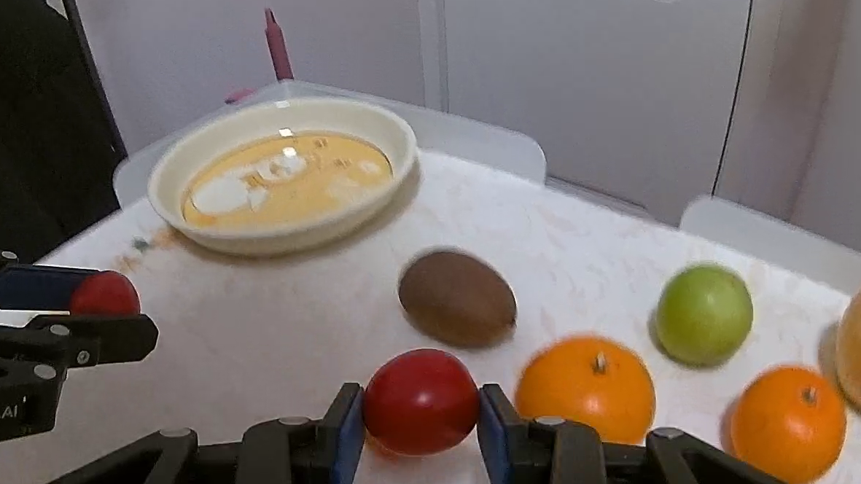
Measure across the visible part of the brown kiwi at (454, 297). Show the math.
Real size ~ 6.3 cm
Edges: (402, 273), (513, 326)
Size in the image = sqrt((513 - 402)**2 + (326 - 273)**2) = 123 px
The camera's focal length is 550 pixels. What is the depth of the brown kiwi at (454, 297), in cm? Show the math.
Distance from the camera = focal length * real size / size in the image = 550 * 6.3 / 123 = 28.2 cm
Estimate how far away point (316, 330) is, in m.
0.29
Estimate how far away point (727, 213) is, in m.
0.31
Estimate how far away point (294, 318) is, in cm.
30.3
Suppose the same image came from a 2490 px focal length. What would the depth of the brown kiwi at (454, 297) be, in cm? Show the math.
Distance from the camera = focal length * real size / size in the image = 2490 * 6.3 / 123 = 127.5 cm
